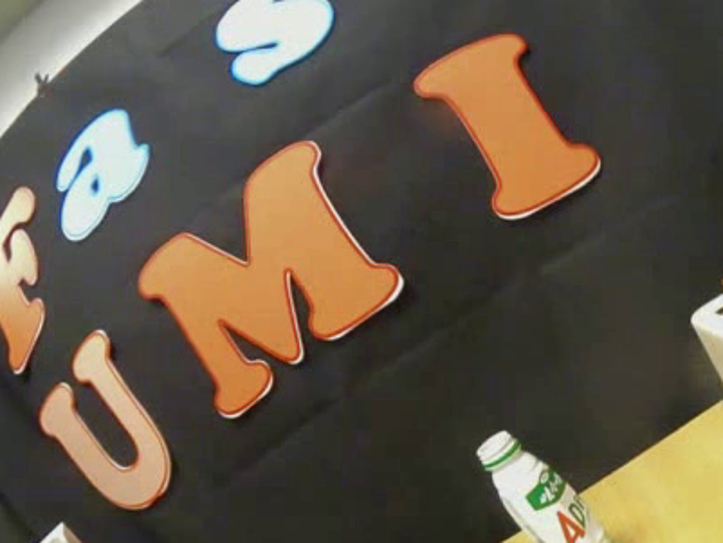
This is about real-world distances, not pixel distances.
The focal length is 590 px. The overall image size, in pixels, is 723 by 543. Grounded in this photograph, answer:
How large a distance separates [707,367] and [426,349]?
0.381m

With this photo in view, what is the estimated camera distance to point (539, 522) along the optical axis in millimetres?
395

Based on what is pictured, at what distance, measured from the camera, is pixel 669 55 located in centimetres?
67.2

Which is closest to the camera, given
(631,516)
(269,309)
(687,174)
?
(631,516)

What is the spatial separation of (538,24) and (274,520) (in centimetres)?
88.1

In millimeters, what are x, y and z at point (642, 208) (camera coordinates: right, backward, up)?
(350, -674, 101)

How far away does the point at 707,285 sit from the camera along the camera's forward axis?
64.7 centimetres

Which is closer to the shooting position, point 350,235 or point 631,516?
point 631,516

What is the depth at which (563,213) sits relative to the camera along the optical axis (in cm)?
70.1

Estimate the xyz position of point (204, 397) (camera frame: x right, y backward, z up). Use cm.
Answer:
(-25.3, -84.2, -18.7)

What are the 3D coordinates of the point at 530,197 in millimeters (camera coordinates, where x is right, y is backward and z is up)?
(210, -714, 108)

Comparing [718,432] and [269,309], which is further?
[269,309]

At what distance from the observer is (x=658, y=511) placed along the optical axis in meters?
0.447

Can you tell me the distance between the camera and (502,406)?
719 millimetres

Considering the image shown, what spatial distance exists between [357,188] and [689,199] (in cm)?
43.9

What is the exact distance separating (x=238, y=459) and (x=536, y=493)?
554 mm

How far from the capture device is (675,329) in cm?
65.8

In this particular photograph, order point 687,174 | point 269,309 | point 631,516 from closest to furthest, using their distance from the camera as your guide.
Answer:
point 631,516 → point 687,174 → point 269,309

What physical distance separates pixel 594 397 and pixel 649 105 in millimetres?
456

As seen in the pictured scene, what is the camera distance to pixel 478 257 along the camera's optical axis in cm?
73.0

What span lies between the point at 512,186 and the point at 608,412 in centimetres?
36.2

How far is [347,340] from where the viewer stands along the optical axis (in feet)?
2.547
